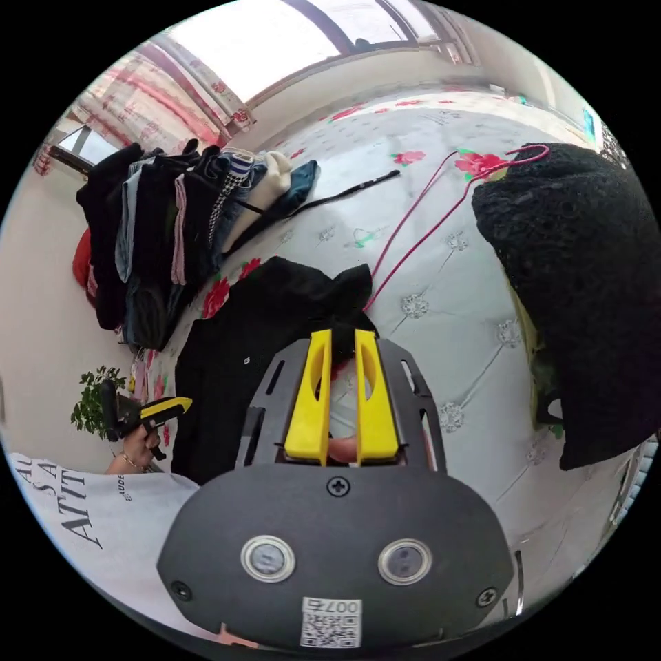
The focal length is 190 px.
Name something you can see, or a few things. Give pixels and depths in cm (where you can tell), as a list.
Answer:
- quilted white bedspread [440, 275]: 21.8 cm
- potted plant [89, 406]
- window [275, 42]

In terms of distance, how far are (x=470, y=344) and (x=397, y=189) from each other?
1.011 ft

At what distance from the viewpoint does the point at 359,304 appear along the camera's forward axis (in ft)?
0.823

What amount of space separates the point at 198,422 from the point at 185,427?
0.064 metres

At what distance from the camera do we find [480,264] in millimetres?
195

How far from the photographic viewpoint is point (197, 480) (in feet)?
1.023

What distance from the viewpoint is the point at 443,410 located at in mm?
178

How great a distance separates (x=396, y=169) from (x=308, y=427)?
484mm

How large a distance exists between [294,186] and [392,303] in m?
0.425

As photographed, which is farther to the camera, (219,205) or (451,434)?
(219,205)

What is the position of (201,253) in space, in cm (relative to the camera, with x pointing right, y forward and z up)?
(-35.6, 42.8, 23.1)

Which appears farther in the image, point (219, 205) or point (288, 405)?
point (219, 205)

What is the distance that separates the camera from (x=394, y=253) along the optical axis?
0.257 metres

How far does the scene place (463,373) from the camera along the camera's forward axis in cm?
17.9

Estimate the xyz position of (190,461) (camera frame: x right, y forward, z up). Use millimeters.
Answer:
(-349, 343, -300)

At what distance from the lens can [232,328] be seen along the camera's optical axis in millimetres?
387

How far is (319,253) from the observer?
0.329 meters

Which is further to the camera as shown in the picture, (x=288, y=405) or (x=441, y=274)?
(x=441, y=274)
